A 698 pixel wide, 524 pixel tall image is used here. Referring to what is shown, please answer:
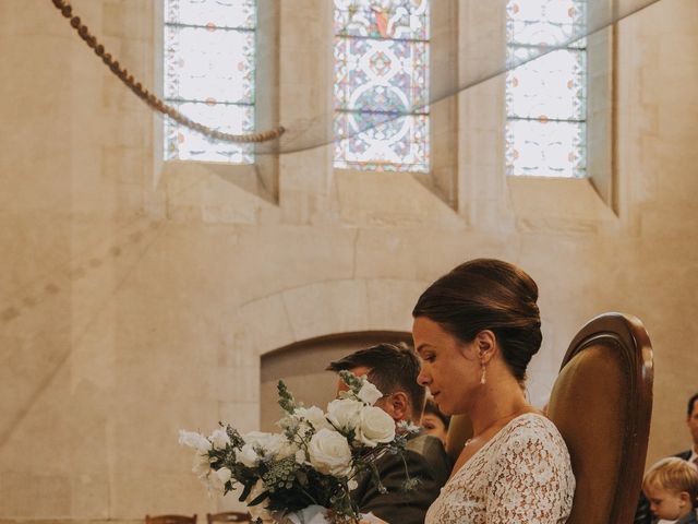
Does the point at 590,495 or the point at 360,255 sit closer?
the point at 590,495

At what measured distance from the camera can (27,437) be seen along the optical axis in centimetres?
820

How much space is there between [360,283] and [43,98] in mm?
2501

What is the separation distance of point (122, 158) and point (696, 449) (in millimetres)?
4331

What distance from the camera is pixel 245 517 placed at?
8.16m

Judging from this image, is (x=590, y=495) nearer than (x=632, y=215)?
Yes

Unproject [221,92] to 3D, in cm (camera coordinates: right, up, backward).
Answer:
(-94, 125, -939)

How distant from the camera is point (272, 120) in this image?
9.01 m

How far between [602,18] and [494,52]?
0.69 meters

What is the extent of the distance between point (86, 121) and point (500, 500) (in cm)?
668

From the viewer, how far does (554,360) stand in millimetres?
9188

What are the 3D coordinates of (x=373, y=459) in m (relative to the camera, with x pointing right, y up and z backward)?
(0.05, -0.43, -2.75)

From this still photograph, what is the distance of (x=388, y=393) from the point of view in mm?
3686

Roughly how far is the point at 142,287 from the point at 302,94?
1.78 metres

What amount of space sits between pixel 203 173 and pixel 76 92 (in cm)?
103

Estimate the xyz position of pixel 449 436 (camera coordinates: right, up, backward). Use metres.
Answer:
(0.27, -0.47, -3.43)

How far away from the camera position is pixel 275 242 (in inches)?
347

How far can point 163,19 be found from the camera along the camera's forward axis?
30.5 ft

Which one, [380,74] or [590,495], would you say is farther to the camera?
[380,74]

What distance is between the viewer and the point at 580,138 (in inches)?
388

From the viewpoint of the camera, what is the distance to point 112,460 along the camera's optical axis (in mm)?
8312
